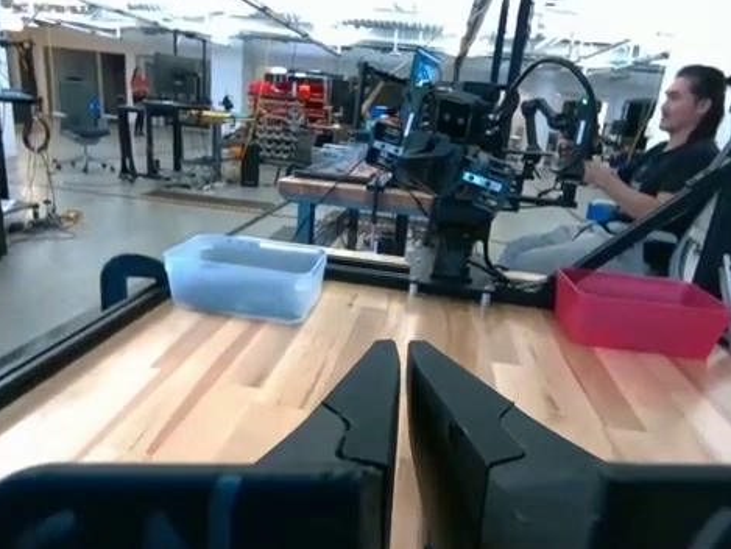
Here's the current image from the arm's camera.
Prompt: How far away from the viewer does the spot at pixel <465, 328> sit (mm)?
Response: Looks like 656 mm.

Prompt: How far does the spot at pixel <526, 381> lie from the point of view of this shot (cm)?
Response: The depth is 53.4 cm.

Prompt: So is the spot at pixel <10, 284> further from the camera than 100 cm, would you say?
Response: yes

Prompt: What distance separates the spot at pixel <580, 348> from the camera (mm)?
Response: About 629 mm from the camera.

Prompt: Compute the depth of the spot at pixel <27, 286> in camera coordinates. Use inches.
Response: Somewhere near 108.1 in.

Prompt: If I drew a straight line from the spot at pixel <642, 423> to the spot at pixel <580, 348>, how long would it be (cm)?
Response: My estimate is 16.2 cm.

